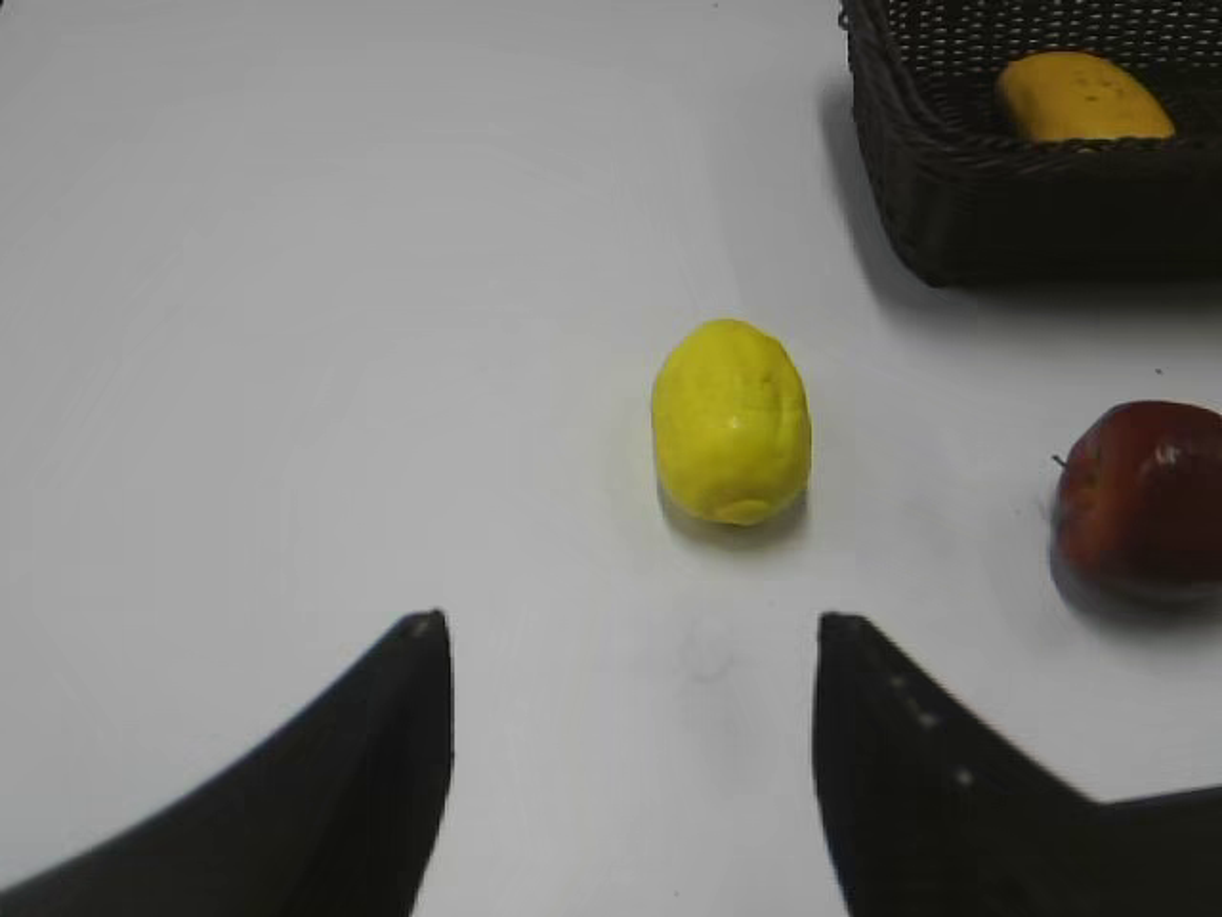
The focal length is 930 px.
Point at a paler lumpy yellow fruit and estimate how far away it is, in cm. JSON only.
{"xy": [732, 419], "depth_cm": 29.1}
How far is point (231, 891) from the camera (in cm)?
6.4
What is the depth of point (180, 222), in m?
0.453
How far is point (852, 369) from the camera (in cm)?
39.3
